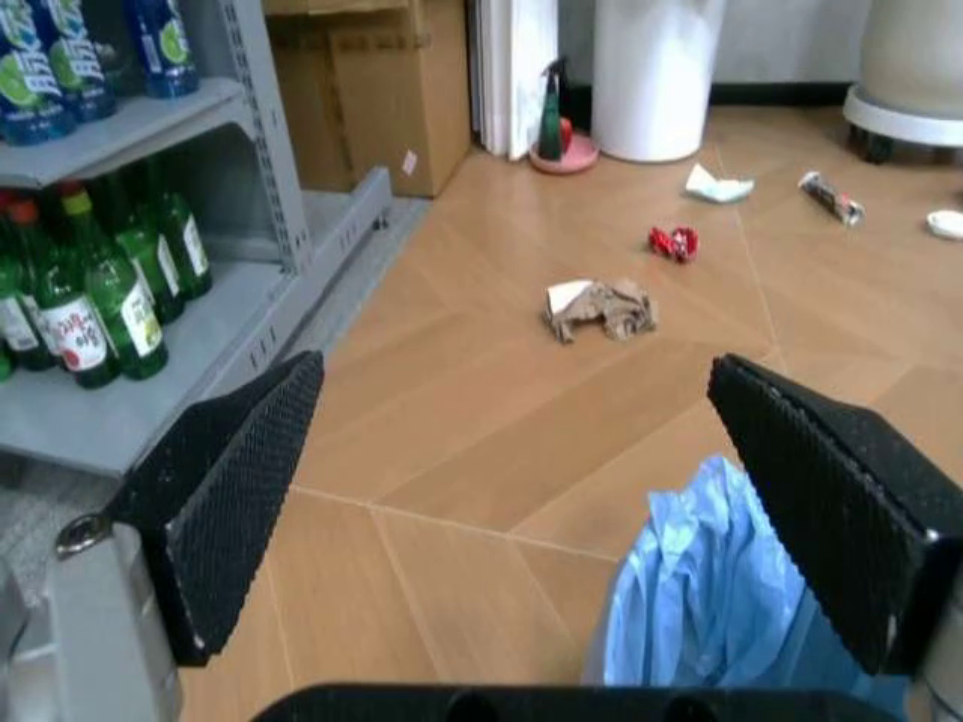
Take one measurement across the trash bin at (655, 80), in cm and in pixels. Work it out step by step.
Actual span ≈ 32.4 cm
Opposite edges: (594, 78), (710, 82)
Apparent span = √((710 - 594)² + (82 - 78)²) = 116 px
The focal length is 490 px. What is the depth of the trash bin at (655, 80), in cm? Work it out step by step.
Depth = focal length × actual span / apparent span = 490 × 32.4 / 116 = 136.9 cm
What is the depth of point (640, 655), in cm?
31.8
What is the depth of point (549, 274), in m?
1.052
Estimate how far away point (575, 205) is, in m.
1.277
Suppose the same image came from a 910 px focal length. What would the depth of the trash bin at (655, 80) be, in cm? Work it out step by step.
Depth = focal length × actual span / apparent span = 910 × 32.4 / 116 = 254.2 cm
